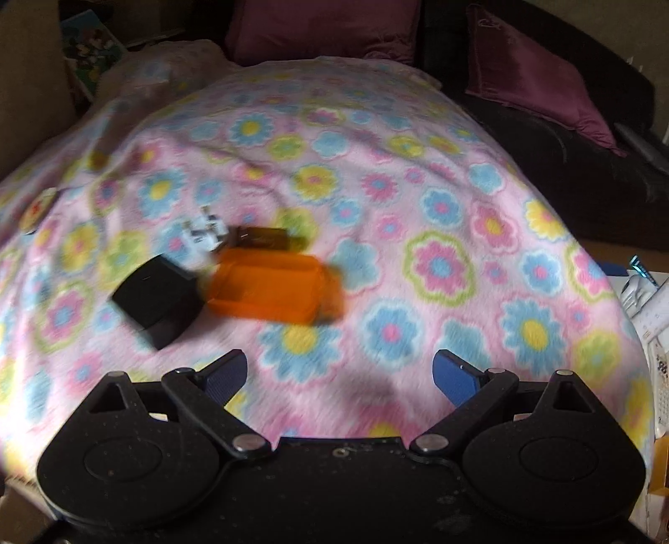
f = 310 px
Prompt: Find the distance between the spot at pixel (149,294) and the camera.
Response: 20.4 centimeters

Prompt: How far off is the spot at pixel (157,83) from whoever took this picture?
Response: 48.6 centimeters

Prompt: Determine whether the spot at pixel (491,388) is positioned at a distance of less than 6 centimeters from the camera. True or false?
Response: false

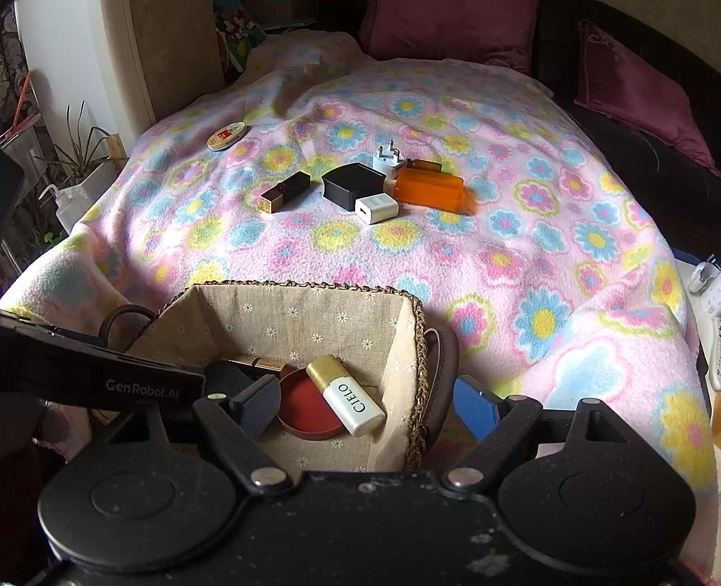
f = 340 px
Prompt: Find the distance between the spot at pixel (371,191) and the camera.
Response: 38.5 centimeters

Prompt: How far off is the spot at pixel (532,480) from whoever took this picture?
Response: 5.2 centimeters

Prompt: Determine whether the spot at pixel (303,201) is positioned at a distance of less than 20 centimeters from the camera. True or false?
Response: false

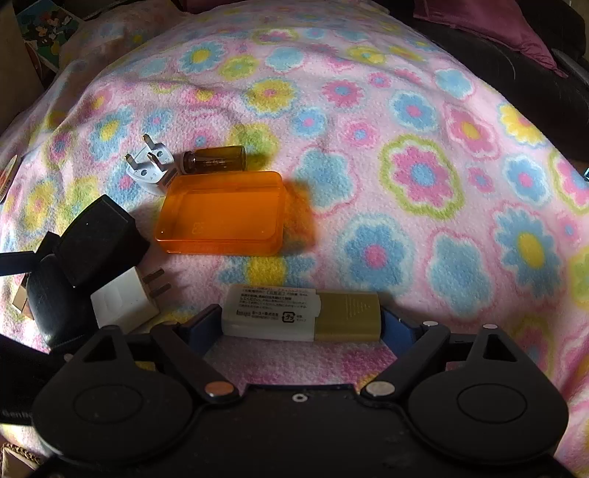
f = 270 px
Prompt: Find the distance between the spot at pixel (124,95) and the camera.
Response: 23.2 centimeters

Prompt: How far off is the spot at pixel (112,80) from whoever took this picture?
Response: 24.8 centimeters

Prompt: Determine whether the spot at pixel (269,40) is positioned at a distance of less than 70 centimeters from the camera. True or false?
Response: true

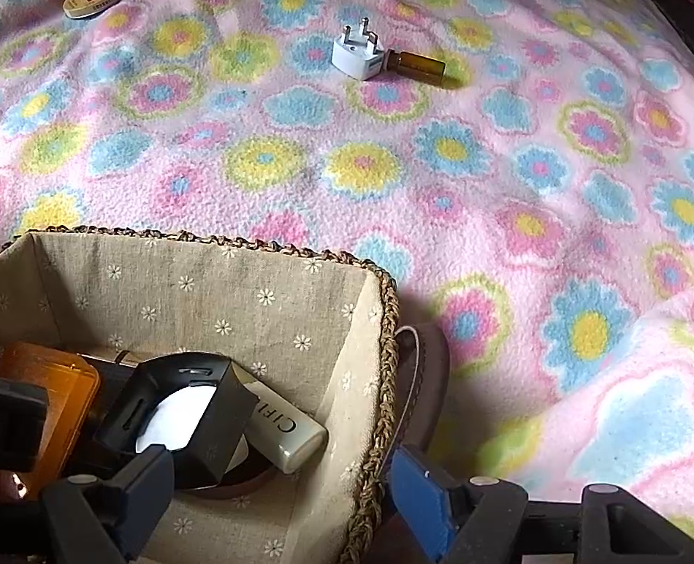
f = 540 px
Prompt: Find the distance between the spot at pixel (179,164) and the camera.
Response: 33.0 centimeters

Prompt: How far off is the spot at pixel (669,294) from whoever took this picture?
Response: 30.9 centimeters

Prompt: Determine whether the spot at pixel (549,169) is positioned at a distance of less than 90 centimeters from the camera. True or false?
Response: true

